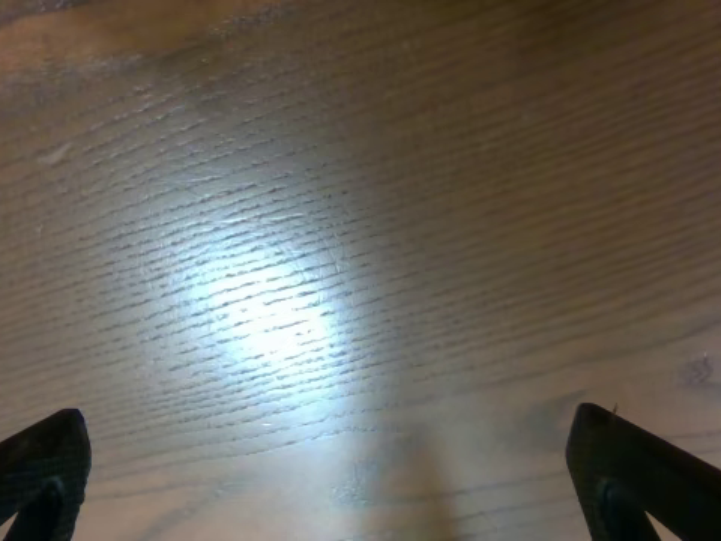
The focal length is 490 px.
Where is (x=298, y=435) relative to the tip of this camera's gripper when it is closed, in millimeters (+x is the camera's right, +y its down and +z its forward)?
(-21, 40, 123)

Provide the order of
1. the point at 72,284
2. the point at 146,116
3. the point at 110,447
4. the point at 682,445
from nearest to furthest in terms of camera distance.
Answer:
the point at 146,116, the point at 72,284, the point at 110,447, the point at 682,445

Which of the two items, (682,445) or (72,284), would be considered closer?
(72,284)

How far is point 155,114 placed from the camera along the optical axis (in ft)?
0.482

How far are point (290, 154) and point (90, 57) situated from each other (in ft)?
0.214

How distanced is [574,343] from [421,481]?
0.099 m

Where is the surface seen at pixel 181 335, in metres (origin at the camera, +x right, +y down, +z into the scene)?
(-0.070, 0.026, 0.186)

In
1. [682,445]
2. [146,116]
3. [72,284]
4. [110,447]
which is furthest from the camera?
[682,445]

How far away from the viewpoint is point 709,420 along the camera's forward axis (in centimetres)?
24.2

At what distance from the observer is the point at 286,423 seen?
0.214 metres

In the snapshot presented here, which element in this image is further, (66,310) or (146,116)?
(66,310)

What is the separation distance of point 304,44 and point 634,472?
0.132 m

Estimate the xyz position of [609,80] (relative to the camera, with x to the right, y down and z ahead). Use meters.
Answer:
(0.079, -0.061, 0.160)

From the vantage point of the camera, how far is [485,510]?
0.846 feet

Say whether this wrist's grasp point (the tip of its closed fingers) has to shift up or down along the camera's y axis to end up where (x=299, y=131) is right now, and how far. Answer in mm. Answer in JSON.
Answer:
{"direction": "up", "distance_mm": 79}

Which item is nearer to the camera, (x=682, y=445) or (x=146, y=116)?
(x=146, y=116)

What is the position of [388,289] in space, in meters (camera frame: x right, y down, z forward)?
(0.010, 0.007, 0.187)

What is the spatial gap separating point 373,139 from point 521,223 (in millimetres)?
63

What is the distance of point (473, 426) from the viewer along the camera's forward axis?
227 millimetres

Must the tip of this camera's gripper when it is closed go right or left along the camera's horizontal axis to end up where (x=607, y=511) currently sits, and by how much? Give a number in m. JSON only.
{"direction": "right", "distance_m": 0.049}

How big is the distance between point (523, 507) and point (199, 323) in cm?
19.4

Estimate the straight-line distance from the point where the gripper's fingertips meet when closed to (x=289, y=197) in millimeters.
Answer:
94

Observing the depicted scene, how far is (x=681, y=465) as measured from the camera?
7.4 centimetres

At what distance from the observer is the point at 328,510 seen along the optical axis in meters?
0.245

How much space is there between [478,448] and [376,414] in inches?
2.20

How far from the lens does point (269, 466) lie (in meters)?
0.225

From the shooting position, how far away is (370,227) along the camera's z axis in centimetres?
17.4
